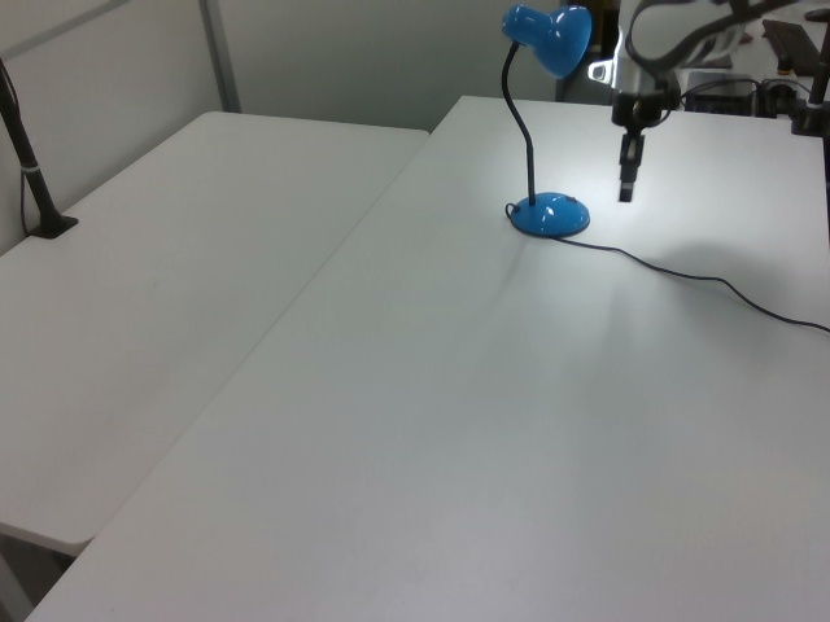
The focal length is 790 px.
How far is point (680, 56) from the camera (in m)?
1.022
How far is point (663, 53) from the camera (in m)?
1.025
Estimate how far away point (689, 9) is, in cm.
98.9
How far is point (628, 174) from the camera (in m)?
1.243
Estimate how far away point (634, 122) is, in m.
1.195
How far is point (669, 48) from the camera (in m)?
1.018
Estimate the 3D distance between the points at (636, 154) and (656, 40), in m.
0.231
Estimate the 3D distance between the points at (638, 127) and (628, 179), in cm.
8.4
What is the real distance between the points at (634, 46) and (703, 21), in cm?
9.5
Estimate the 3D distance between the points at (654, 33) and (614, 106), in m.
0.201
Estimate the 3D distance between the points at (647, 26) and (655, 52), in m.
0.034
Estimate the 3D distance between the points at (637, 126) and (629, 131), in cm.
1.4
